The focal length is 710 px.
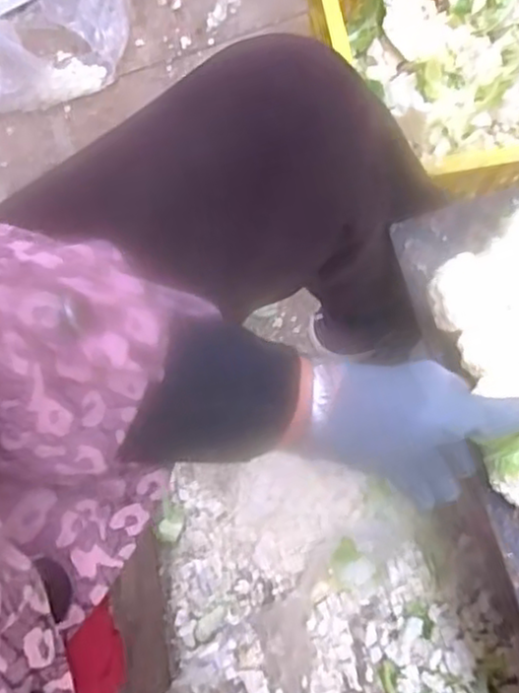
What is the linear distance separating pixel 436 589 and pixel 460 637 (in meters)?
0.055

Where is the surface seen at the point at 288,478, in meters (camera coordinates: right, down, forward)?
(0.040, 0.158, 0.895)

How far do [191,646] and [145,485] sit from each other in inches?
19.52

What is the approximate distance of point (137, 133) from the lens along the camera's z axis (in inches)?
17.42

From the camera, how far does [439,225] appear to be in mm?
643

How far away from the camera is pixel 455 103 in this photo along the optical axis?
897 mm

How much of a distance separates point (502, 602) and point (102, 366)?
0.641 m

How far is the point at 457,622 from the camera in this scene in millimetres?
832

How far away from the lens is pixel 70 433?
36.6 centimetres

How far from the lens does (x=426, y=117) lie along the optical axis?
2.954 feet

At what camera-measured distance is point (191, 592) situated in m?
0.886

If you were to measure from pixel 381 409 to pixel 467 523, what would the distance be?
44.7 centimetres

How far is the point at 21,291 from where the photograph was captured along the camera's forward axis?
34.6 cm

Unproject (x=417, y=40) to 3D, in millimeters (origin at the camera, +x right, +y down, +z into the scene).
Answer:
(207, -399, 882)

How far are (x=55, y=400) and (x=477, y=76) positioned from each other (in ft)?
2.516

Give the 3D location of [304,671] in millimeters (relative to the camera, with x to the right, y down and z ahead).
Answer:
(56, 364, 845)

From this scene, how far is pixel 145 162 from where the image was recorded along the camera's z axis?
1.450 ft
